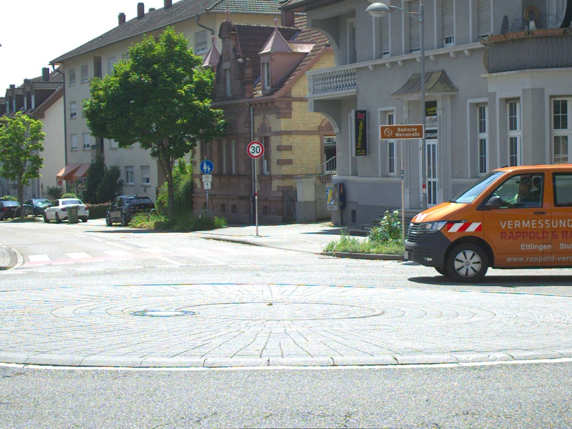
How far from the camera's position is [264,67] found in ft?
187

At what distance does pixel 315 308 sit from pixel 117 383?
607 cm

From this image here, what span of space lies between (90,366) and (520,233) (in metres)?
11.7

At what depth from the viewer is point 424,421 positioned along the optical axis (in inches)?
296

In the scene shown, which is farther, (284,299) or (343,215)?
(343,215)

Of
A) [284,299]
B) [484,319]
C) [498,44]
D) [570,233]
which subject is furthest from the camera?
[498,44]

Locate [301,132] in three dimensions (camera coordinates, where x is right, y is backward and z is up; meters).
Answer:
(0.69, -52.96, 3.51)

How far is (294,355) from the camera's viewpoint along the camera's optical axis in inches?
384

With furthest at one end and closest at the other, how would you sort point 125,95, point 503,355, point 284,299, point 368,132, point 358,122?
1. point 125,95
2. point 358,122
3. point 368,132
4. point 284,299
5. point 503,355

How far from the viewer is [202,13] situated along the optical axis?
75.9 m

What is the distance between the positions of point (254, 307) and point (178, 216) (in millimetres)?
41040

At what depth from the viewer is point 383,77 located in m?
41.9

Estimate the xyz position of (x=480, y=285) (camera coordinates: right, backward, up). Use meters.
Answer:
(3.12, -19.63, -1.13)

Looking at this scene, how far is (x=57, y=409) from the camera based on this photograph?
7897 mm

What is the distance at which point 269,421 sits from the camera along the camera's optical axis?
7536 mm

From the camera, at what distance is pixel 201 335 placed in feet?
38.2

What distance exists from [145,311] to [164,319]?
3.00 feet

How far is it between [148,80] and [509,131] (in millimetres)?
24361

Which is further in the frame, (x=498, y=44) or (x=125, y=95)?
(x=125, y=95)

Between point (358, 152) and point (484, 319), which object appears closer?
point (484, 319)

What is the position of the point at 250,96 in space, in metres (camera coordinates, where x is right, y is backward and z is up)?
(-1.66, -56.60, 5.41)

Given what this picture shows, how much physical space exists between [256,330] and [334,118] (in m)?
42.0

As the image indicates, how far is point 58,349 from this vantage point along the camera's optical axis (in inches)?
410
